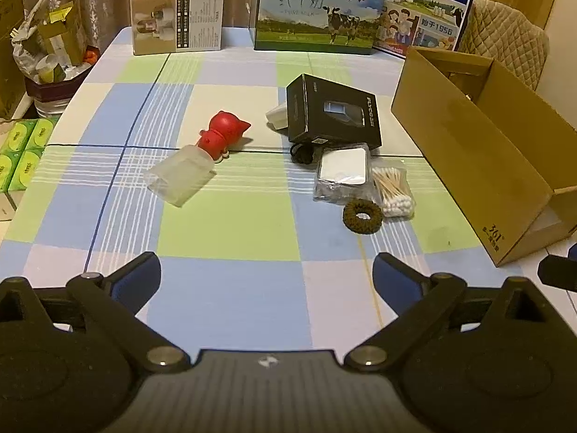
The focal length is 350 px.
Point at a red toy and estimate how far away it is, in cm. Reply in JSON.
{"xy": [225, 129], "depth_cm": 44.0}
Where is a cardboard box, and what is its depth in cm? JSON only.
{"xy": [525, 180], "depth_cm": 30.0}
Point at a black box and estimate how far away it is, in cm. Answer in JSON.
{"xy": [323, 110], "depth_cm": 41.6}
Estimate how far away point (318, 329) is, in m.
0.291
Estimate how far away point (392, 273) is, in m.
0.116
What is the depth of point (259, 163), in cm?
45.1
